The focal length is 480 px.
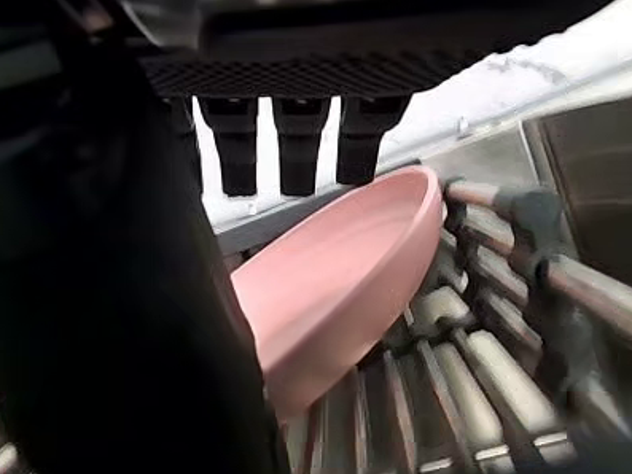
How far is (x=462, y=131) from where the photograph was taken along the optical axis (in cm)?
43.4

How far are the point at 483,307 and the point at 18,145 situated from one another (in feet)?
0.462

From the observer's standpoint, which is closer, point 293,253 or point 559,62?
point 293,253

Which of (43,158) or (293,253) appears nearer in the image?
(43,158)

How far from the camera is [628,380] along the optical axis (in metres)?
0.098

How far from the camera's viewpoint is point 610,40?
418mm

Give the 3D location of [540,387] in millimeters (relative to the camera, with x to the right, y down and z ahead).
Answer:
(55, 37, 127)

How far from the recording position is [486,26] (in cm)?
5.8

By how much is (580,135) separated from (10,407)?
10.15 inches

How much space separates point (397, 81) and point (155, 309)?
0.160 ft

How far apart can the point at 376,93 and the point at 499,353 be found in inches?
3.70

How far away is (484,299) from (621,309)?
0.189 feet

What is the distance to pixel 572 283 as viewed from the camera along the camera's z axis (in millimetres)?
111

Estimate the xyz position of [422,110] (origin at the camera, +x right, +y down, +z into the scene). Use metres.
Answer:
(0.093, -0.113, 0.437)

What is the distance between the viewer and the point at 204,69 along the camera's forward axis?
0.064 m

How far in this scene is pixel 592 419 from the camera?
11.2 centimetres

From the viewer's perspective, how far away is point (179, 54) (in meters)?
0.058

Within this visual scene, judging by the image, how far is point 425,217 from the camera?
0.146 meters

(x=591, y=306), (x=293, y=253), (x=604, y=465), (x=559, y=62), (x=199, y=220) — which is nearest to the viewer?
(x=604, y=465)

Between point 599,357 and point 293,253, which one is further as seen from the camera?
point 293,253

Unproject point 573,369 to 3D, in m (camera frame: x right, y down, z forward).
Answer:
(0.059, 0.031, 0.120)

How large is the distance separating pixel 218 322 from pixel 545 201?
3.74 inches

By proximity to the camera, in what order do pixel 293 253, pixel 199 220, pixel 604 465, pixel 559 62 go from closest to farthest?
pixel 604 465 → pixel 199 220 → pixel 293 253 → pixel 559 62
